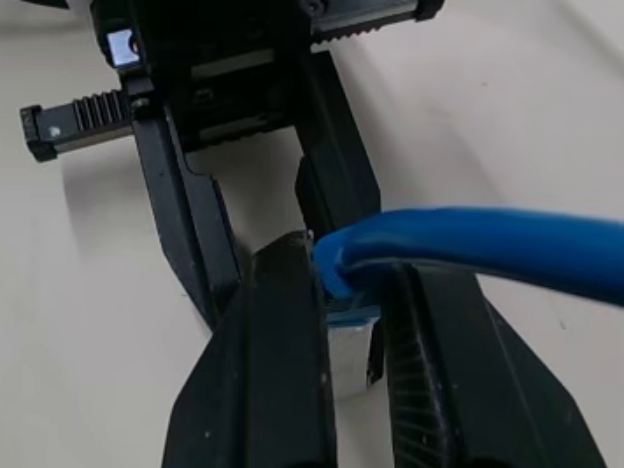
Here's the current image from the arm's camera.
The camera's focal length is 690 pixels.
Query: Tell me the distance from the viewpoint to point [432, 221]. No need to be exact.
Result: Maybe 6 centimetres.
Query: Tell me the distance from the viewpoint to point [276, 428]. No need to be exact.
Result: Maybe 6 centimetres.
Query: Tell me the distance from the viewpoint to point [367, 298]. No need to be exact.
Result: Maybe 8 centimetres.
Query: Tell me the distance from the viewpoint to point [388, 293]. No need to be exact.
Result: Maybe 8 centimetres.
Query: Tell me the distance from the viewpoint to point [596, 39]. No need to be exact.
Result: Maybe 21 centimetres.
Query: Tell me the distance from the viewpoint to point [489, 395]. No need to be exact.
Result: Maybe 7 centimetres.
